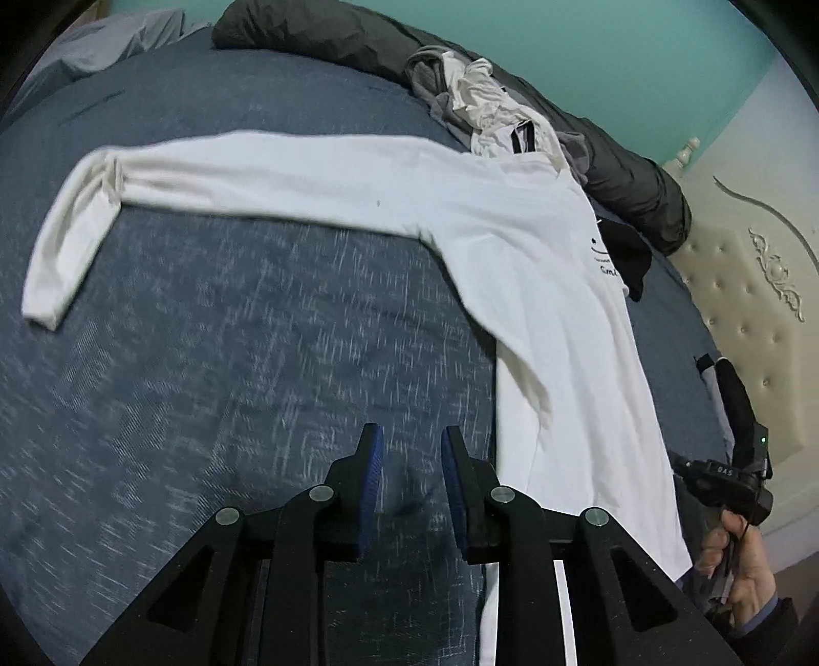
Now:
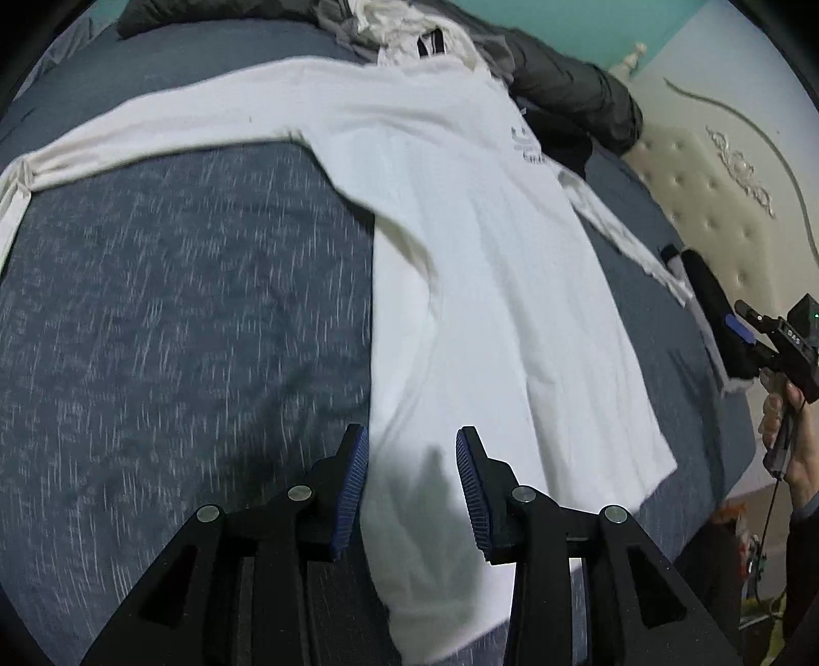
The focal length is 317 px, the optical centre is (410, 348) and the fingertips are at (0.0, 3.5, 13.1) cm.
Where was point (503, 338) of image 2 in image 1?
[584, 464]
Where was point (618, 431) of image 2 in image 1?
[653, 538]
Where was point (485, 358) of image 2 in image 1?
[570, 483]
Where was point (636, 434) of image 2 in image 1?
[666, 539]
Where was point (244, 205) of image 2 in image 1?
[383, 310]
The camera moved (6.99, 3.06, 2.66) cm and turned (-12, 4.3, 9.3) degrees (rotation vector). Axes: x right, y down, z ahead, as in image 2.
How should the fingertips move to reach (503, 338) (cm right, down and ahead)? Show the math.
In image 1: (584, 464)
Lens distortion: too large to triangulate
Depth ≈ 21.7 cm
Right of the camera ≈ 6.6 cm
Down from the camera ≈ -0.7 cm
Offset = (right, down, depth) − fingertips = (6.6, -0.7, 21.7) − (0.0, 3.5, 13.1) = (6.6, -4.2, 8.6) cm
Between the fingers? no
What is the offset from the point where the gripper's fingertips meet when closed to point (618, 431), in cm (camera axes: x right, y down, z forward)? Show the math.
In image 1: (653, 538)
Lens distortion: too large to triangulate
Depth ≈ 22.2 cm
Right of the camera ≈ 17.9 cm
Down from the camera ≈ 7.1 cm
Offset = (right, down, depth) − fingertips = (17.9, 7.1, 22.2) − (0.0, 3.5, 13.1) = (17.9, 3.6, 9.1) cm
Between the fingers? no
